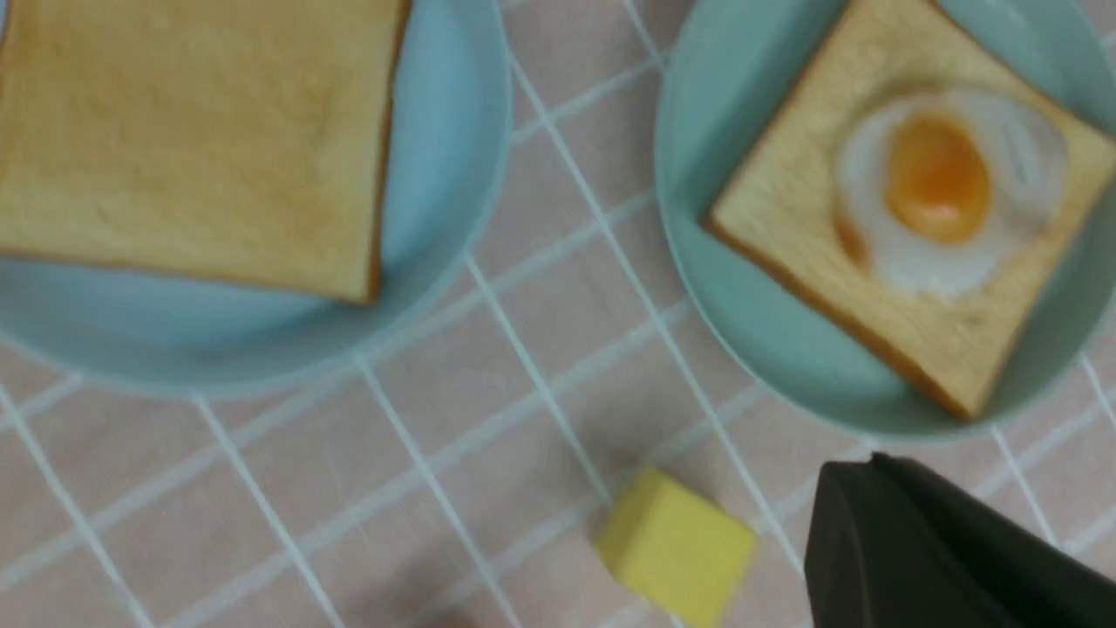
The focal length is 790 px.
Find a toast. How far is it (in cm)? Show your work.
Pixel: (896, 46)
Opposite edges: (786, 100), (1046, 279)
Size in pixels = sqrt((1046 - 786)^2 + (279 - 100)^2) = 316 px
Physical size: about 11.5 cm
Distance = focal length * physical size / size in pixels = 790 * 11.5 / 316 = 28.8 cm
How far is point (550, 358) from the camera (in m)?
0.287
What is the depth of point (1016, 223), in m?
0.282
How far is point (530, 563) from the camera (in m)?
0.278
